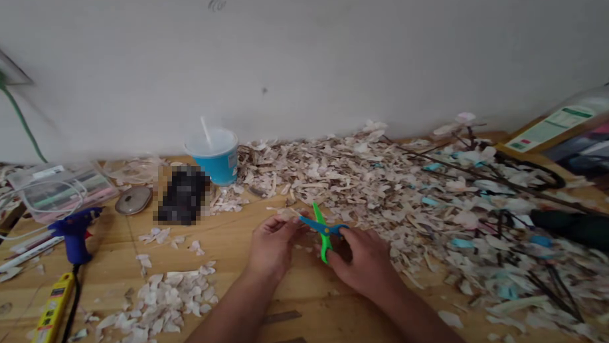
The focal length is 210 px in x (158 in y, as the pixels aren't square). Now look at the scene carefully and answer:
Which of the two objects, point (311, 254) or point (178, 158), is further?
point (178, 158)

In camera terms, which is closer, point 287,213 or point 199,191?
point 287,213

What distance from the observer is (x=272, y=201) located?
42.8 cm

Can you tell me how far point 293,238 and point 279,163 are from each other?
0.730ft

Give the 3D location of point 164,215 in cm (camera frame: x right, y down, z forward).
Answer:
(-29.2, 12.3, 38.1)

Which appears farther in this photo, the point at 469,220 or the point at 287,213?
the point at 469,220

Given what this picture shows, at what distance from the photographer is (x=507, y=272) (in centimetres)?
38.5

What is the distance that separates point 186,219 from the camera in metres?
0.397

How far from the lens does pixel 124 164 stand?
0.431 metres

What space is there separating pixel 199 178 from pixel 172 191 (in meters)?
0.068

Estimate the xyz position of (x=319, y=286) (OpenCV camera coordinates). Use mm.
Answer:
(20, 236, 326)

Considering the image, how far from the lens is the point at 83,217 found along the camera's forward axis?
0.280 metres

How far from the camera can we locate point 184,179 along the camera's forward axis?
0.405 meters

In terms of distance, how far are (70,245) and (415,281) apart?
56.4 centimetres

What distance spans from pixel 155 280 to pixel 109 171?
1.147 feet

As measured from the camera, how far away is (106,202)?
0.361m

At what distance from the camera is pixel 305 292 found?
31.7 centimetres

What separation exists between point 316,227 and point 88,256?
402 millimetres

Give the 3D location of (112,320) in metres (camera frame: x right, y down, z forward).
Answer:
(-0.273, 0.287, 0.231)

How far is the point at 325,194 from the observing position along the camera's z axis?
45.4 centimetres

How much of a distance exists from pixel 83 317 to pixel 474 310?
569 millimetres
